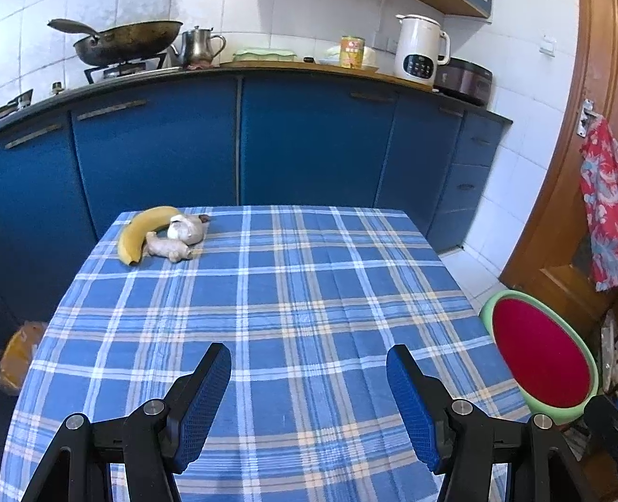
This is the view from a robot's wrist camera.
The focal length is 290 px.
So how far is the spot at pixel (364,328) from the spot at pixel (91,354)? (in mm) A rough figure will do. Straight line: 303 mm.
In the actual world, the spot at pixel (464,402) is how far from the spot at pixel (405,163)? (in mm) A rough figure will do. Roughly 982 mm in a straight line.
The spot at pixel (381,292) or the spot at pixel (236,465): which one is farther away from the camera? The spot at pixel (381,292) lies farther out.
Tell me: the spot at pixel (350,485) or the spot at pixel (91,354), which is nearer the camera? That would be the spot at pixel (350,485).
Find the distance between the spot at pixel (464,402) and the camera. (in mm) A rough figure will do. That's 71 mm.
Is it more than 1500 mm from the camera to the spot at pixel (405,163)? No.
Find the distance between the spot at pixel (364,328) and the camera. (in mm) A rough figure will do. The depth is 309 mm.
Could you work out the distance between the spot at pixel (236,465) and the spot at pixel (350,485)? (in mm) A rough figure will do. Estimated: 90 mm.
